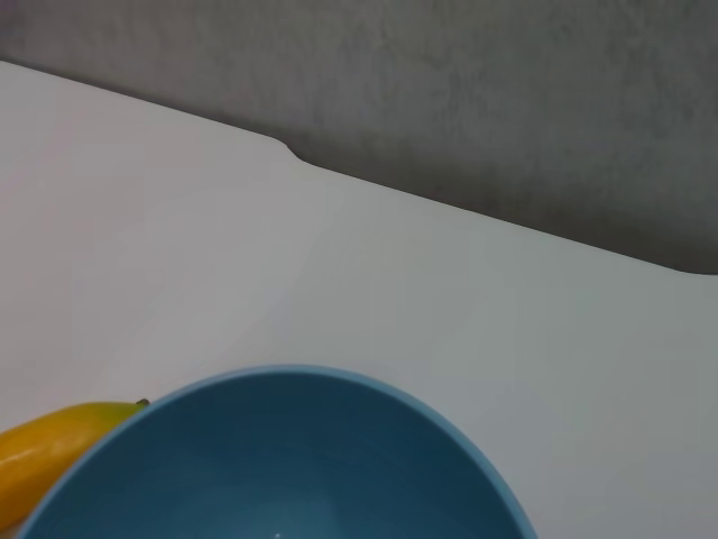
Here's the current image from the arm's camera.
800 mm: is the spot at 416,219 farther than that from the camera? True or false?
False
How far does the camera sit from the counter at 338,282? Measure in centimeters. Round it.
About 46 cm
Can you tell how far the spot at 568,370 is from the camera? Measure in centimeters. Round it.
About 40 cm
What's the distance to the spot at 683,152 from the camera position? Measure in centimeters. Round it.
About 47 cm
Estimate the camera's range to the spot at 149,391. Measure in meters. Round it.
About 0.38 m
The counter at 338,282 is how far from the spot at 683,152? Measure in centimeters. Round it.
About 25 cm
